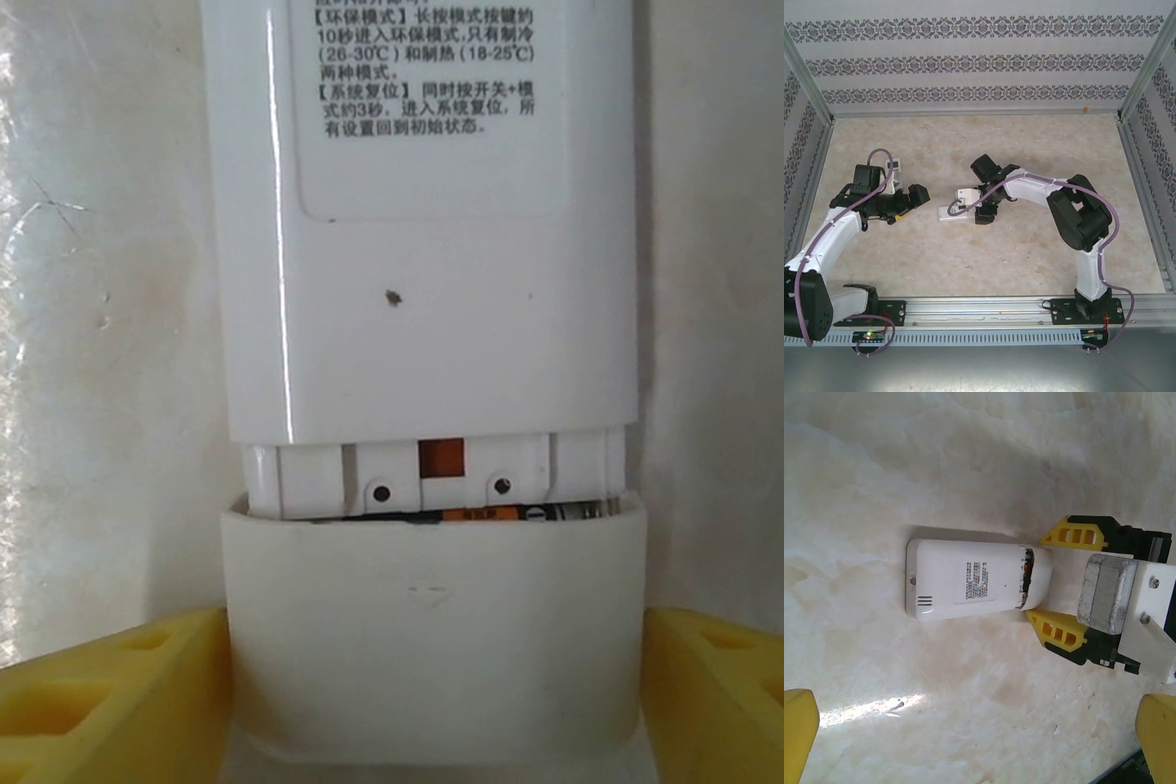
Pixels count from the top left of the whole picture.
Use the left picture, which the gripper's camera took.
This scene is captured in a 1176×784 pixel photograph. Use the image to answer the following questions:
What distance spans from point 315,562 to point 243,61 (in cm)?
6.1

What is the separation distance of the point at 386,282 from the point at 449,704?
5.4 cm

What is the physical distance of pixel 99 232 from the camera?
0.09 meters

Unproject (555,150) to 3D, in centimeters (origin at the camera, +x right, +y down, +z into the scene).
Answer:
(2.0, -2.9, 7.7)

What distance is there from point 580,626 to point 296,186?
6.5cm

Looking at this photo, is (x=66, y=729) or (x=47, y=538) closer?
(x=66, y=729)

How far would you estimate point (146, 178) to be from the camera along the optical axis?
9.3cm

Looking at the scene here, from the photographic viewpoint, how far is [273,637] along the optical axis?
0.08m

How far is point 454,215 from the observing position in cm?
7.7

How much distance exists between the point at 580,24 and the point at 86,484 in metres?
0.09

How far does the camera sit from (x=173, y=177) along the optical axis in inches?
3.65

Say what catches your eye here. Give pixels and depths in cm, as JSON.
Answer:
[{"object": "white cover", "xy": [432, 627], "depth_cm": 8.1}, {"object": "remote", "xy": [426, 245], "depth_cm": 7.7}, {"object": "batteries", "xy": [484, 515], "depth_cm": 8.4}]

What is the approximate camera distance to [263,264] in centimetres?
7.7

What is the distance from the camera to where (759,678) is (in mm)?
67

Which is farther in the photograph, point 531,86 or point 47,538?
point 47,538

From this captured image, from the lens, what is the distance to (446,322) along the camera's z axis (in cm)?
7.8

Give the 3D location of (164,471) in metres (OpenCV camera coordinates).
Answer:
(-0.033, 0.012, 0.096)
